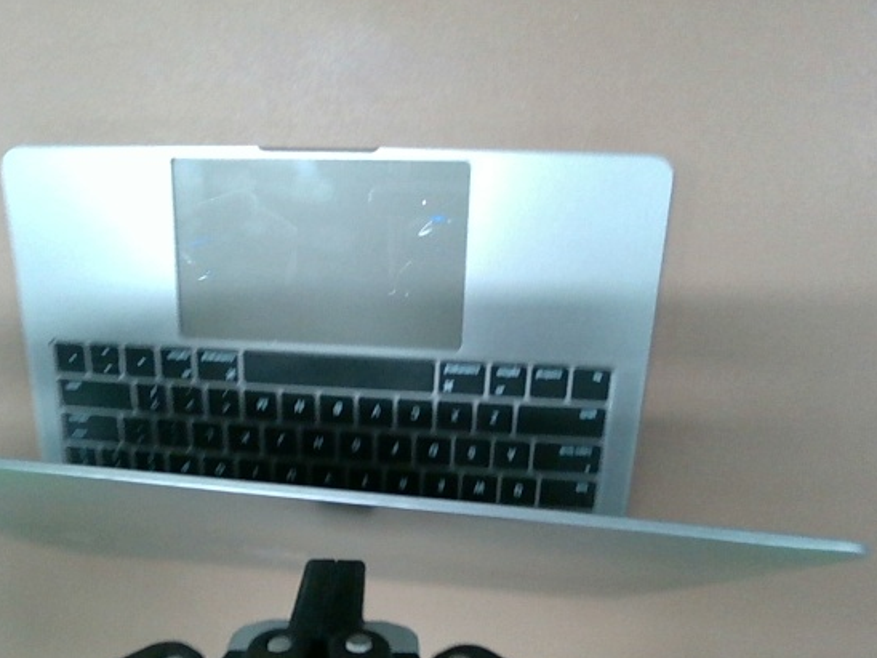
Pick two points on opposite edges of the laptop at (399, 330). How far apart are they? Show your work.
True span: about 30.3 cm
Edge pixels: (23, 320), (651, 337)
Span in the image = sqrt((651 - 23)^2 + (337 - 320)^2) = 628 px
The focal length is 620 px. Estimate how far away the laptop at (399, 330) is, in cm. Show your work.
Distance from the camera = focal length * true span / span in the image = 620 * 30.3 / 628 = 29.9 cm
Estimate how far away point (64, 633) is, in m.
0.36
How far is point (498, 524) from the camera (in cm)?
15.8
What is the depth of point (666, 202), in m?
0.26
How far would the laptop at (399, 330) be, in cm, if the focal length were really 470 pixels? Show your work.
Distance from the camera = focal length * true span / span in the image = 470 * 30.3 / 628 = 22.7 cm
